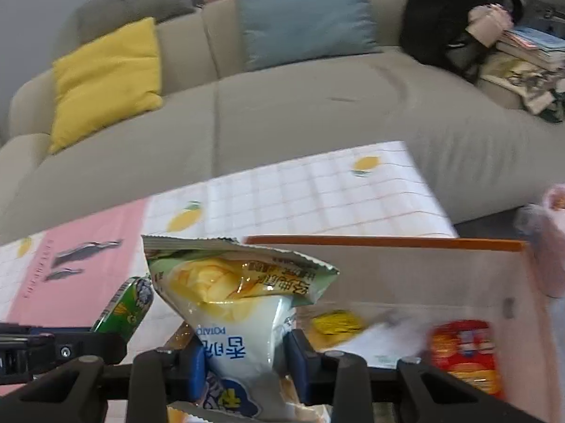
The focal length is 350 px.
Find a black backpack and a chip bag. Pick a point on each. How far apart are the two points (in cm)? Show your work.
Black backpack: pixel (442, 34), depth ≈ 73.3 cm
Chip bag: pixel (236, 294), depth ≈ 12.7 cm
Gap across the image ≈ 83.2 cm
Depth gap = 73.3 - 12.7 = 60.6 cm
Distance = √(gap across the image² + depth gap²) = √(83.2² + 60.6²) = 102.9 cm
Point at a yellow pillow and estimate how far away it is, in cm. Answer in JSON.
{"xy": [109, 80], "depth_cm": 100.5}
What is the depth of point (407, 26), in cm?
84.8
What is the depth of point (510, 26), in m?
0.598
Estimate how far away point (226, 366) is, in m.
0.115
